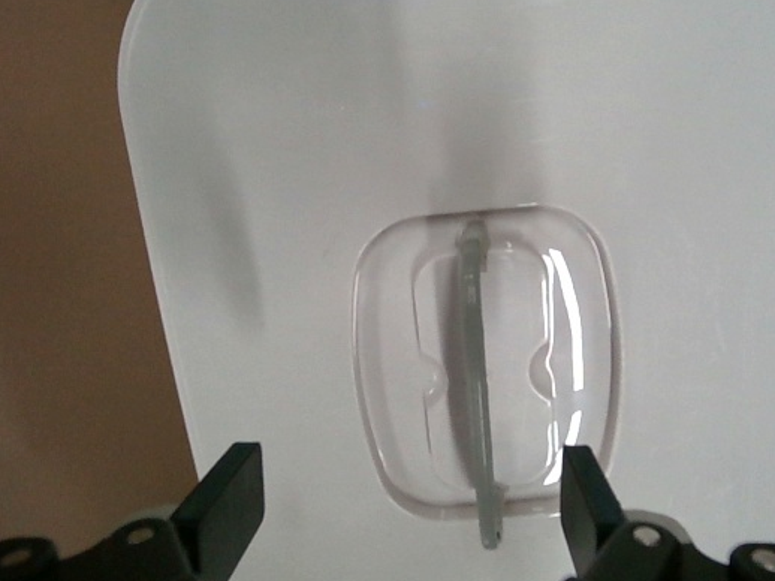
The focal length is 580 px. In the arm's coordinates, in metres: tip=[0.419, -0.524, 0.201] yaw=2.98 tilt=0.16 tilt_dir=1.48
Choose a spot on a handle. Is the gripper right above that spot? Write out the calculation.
Handle: at (478, 391)
Where the gripper would land: (417, 394)
Offset right in the image: about 0.022 m
Offset up in the image: about 0.001 m
Image right, in the arm's axes = (cos(yaw), sin(yaw)) = (cos(2.98), sin(2.98)) = (-0.987, 0.161)
Image up, in the arm's axes = (-sin(yaw), cos(yaw)) = (-0.161, -0.987)
Move = offset right * image right + offset up * image up = 0.022 * (-0.987, 0.161) + 0.001 * (-0.161, -0.987) = (-0.022, 0.003) m
Target = tip + move = (0.419, -0.524) + (-0.022, 0.003) = (0.397, -0.521) m
Length of the move = sqrt((-0.022)^2 + 0.003^2) = 0.022 m
Lined up (within 0.02 m)? 0.022 >= 0.02, so no
